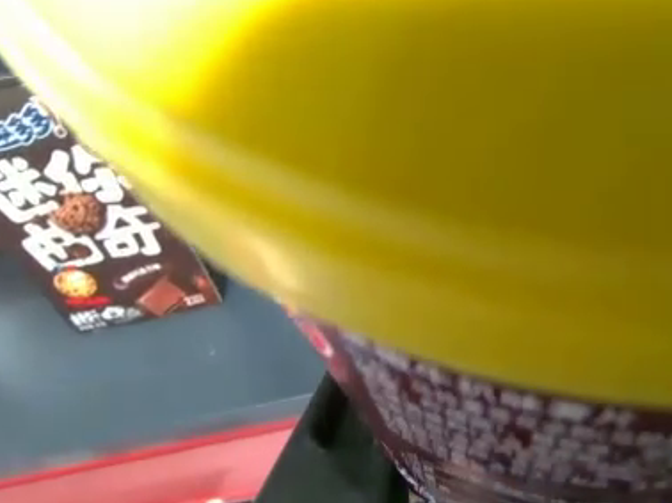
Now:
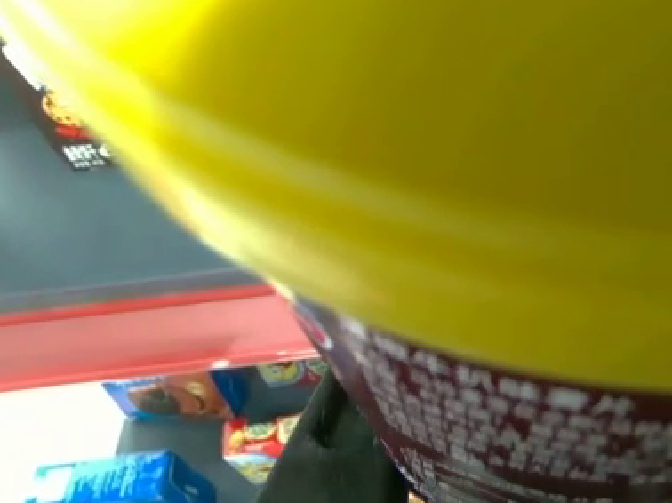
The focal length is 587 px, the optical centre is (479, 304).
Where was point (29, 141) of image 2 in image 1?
[38, 309]
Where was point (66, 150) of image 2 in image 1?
[73, 316]
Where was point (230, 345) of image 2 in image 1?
[223, 480]
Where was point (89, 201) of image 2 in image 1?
[93, 360]
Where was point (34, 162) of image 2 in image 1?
[43, 328]
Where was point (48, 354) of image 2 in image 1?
out of view
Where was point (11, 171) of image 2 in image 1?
[21, 338]
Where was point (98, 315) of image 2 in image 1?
[102, 468]
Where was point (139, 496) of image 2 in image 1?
out of view
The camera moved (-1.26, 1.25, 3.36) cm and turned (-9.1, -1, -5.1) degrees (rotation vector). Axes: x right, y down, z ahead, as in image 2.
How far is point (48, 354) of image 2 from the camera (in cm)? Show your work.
In image 1: out of view, so can't triangulate
Depth ≈ 26.1 cm
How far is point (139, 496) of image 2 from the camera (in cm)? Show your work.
In image 1: out of view, so can't triangulate
Depth ≈ 48.9 cm
